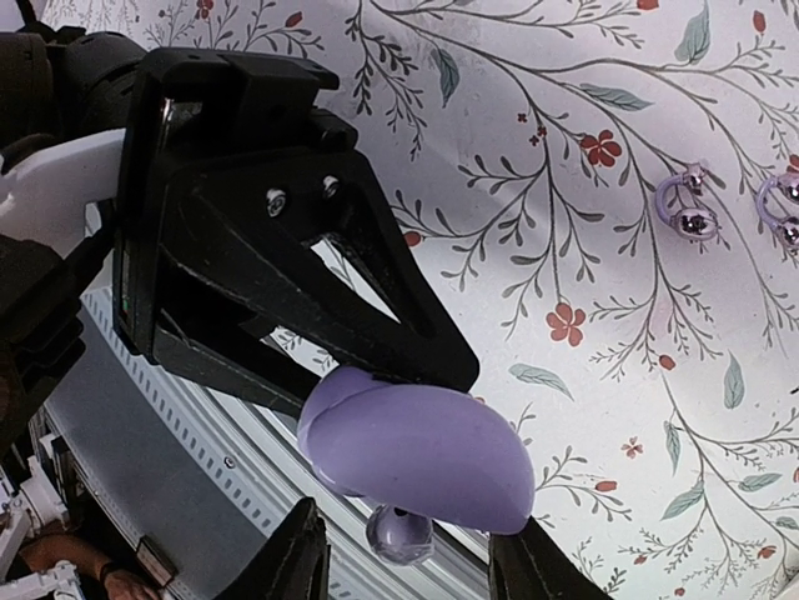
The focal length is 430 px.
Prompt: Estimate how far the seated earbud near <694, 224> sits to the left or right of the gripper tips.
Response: 4.1in to the right

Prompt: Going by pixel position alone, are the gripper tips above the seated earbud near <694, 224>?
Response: no

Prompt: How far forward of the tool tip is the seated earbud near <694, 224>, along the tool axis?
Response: 2.5in

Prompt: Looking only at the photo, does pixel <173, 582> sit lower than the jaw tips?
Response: yes

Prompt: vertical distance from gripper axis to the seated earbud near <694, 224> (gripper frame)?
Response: 2.2in up

